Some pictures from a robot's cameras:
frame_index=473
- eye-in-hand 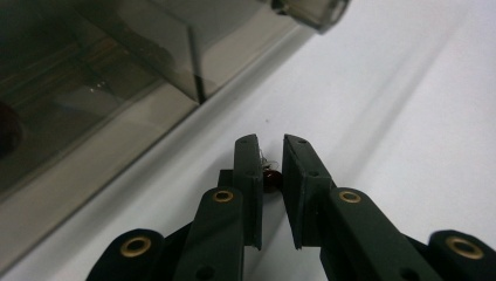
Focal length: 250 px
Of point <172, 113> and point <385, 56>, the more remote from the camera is point <385, 56>.
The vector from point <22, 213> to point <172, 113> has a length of 8 centimeters.
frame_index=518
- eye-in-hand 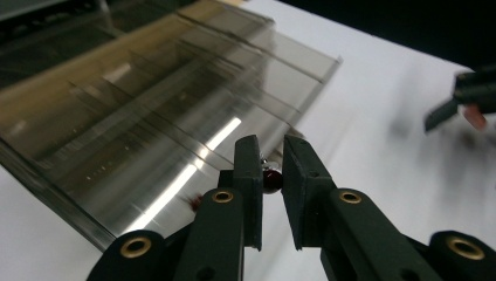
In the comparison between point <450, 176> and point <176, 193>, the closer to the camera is point <176, 193>.
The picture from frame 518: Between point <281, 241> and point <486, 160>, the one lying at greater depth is point <486, 160>.
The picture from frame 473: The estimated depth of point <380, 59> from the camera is 16 centimeters.
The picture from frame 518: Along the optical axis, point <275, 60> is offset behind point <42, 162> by 14 centimeters.
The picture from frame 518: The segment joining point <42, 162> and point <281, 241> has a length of 18 centimeters.
